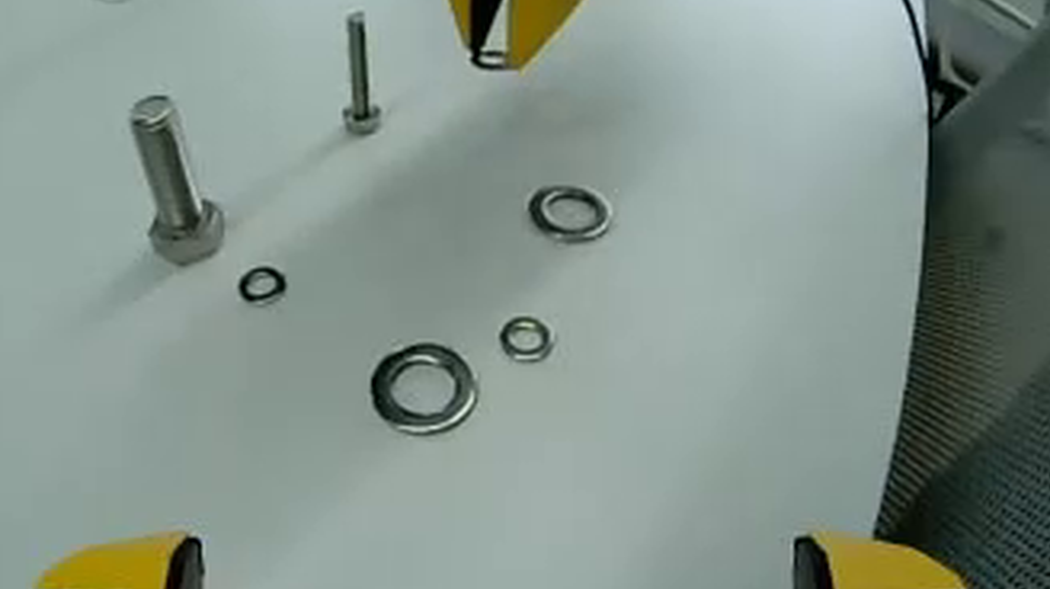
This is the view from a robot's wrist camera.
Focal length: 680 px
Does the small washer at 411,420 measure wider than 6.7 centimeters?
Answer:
No
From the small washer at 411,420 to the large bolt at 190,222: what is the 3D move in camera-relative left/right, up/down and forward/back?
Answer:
Left by 9.5 centimeters, up by 6.7 centimeters, forward by 4.4 centimeters
